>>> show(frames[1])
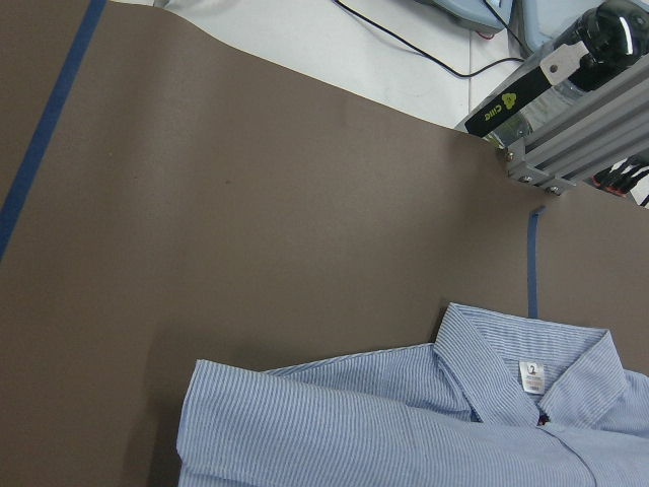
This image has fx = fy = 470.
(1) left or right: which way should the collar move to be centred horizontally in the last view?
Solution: left
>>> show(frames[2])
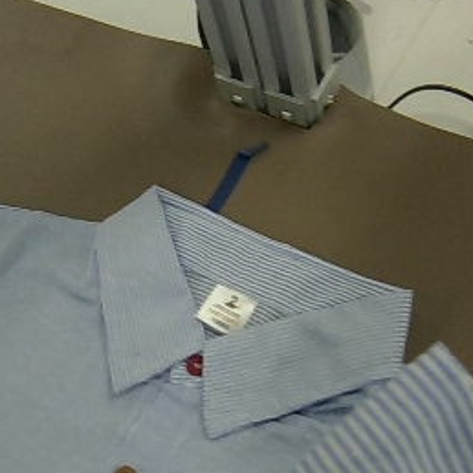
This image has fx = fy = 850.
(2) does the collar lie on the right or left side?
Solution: right
